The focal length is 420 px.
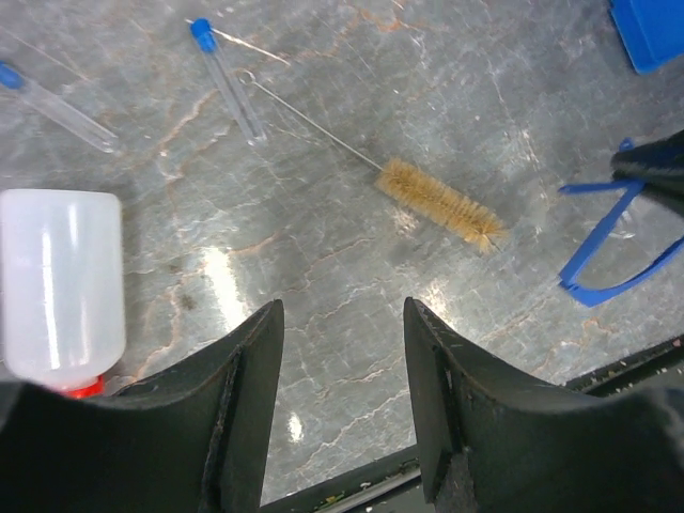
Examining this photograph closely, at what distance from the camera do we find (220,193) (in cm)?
28.1

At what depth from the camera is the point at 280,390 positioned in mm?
298

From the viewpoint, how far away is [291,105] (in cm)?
28.3

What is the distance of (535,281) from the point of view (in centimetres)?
32.1

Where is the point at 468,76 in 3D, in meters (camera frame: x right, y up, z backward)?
(0.087, 0.131, -0.300)

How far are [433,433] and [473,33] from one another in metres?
0.293

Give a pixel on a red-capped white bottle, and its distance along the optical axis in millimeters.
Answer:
(59, 283), 226 millimeters

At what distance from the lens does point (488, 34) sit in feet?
0.983

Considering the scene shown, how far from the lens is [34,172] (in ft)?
0.860

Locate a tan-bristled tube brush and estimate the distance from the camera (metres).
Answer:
(438, 200), 0.284 metres

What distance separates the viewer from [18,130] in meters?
0.259

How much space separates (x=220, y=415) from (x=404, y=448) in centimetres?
27.4

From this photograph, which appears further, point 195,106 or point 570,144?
point 570,144

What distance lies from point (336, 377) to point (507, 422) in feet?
0.854

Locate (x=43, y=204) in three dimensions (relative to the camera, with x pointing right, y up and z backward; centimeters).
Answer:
(-15.9, 2.8, -21.7)

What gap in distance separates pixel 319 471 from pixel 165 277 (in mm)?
179

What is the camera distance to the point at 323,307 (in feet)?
0.976
